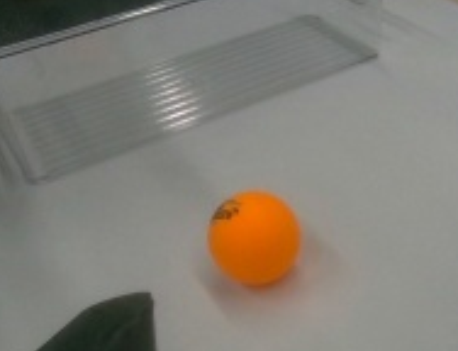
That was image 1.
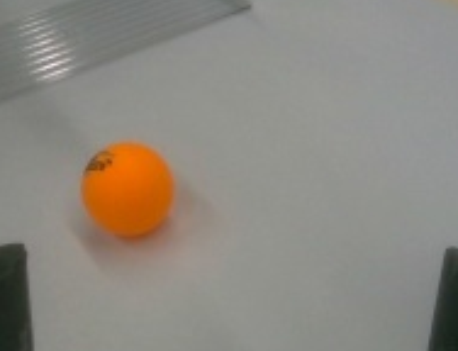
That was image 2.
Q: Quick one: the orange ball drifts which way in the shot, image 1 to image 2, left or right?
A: Left.
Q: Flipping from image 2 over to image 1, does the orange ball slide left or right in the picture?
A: Right.
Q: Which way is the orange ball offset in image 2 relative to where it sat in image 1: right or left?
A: Left.
